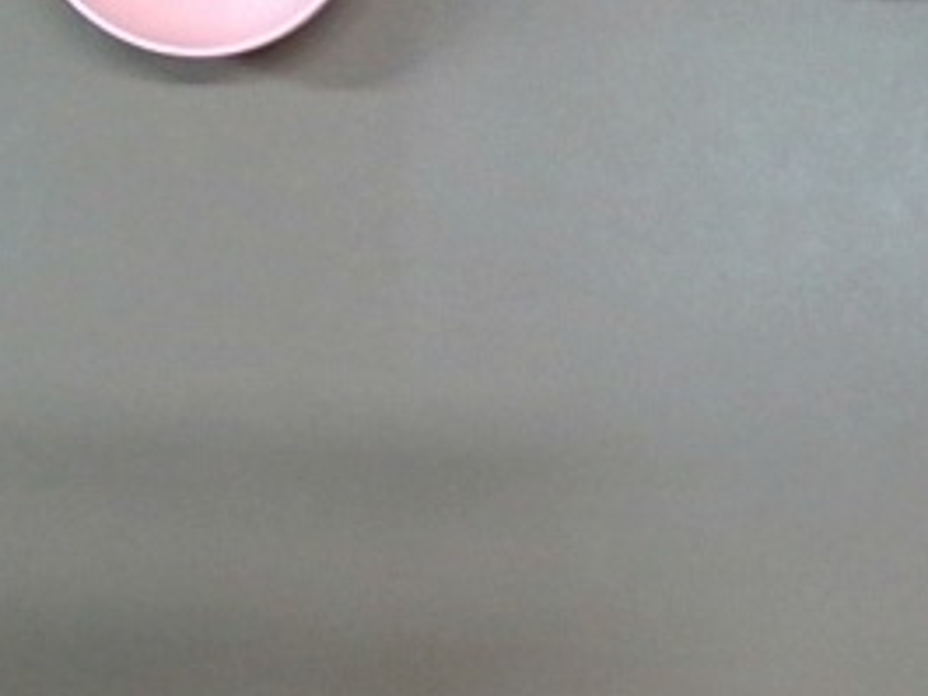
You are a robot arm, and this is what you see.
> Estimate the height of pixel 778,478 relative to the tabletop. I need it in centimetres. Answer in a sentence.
It's 0cm up.
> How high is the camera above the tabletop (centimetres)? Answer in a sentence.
The camera is at 58cm.
